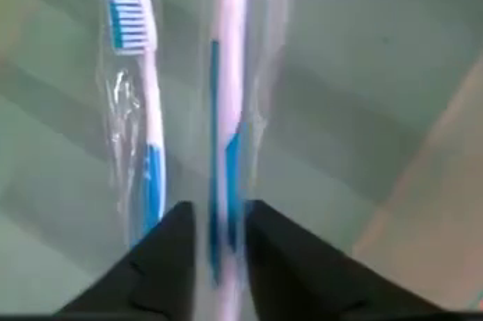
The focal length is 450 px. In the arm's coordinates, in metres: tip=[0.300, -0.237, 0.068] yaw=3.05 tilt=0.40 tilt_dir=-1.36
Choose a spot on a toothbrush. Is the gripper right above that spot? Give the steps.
Toothbrush: at (132, 14)
Going straight down, the gripper lands at: (232, 188)
Offset right in the picture ≈ -0.035 m
Offset up in the picture ≈ 0.063 m
Picture right, in the arm's axes = (cos(yaw), sin(yaw)) = (cos(3.05), sin(3.05)) = (-0.996, 0.091)
Picture up, in the arm's axes = (-sin(yaw), cos(yaw)) = (-0.091, -0.996)
Move = offset right × picture right + offset up × picture up = -0.035 × (-0.996, 0.091) + 0.063 × (-0.091, -0.996) = (0.029, -0.066) m
New position = tip + move = (0.300, -0.237) + (0.029, -0.066) = (0.329, -0.303) m
Distance to move = √(0.029² + (-0.066)²) = 0.072 m
Lined up (within 0.02 m)? 0.072 ≥ 0.02, so no
